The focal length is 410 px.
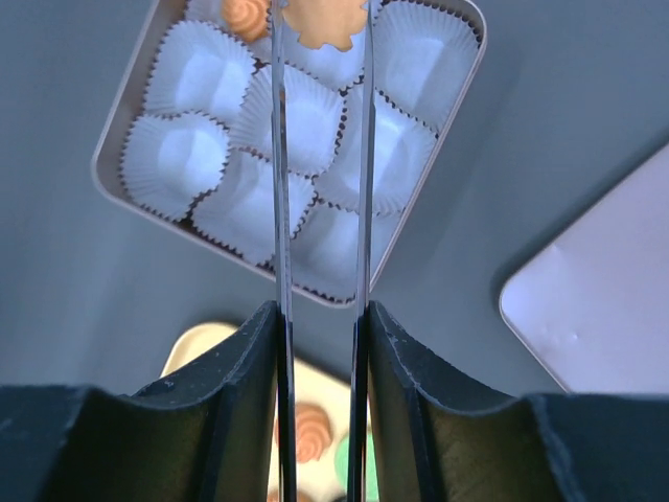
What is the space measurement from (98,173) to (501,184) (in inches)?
10.05

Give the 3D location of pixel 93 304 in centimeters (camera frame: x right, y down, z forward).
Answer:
(-18.3, 3.8, 30.9)

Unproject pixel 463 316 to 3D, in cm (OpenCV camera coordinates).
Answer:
(8.9, 4.2, 28.0)

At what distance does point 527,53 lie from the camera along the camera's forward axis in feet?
0.87

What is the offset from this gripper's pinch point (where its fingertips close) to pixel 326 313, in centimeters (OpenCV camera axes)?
(-0.2, 2.1, 14.1)

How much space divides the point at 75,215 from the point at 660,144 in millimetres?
409

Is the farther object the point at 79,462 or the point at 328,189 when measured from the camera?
the point at 328,189

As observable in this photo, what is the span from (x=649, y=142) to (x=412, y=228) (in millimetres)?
160

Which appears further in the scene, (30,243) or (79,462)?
(30,243)

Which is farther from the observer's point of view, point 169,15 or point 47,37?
point 47,37

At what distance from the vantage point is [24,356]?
1.043ft

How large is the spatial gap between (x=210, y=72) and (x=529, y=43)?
209 millimetres

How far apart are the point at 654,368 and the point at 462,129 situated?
0.669 feet

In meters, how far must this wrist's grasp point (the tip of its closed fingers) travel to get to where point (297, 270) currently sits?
0.14

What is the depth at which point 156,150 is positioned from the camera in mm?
277

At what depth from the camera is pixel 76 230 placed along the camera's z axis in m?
0.31

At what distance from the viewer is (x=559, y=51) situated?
26.2 centimetres

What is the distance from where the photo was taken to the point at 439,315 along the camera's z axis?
282 mm

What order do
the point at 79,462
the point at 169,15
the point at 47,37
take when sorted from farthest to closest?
the point at 47,37, the point at 169,15, the point at 79,462

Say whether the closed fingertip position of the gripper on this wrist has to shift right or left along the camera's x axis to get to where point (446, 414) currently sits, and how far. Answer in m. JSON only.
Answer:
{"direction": "right", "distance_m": 0.017}

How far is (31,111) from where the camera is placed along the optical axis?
304mm

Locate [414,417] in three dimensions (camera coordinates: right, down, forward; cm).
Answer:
(1.2, 2.4, 6.1)

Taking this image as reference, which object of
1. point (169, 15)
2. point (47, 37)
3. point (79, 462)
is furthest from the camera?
point (47, 37)

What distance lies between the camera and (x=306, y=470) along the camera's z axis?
0.30 metres

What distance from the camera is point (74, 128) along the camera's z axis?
301mm

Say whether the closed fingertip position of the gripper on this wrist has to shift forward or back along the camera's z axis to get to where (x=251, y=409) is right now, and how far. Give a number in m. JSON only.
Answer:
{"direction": "back", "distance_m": 0.072}

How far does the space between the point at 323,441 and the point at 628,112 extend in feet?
0.98
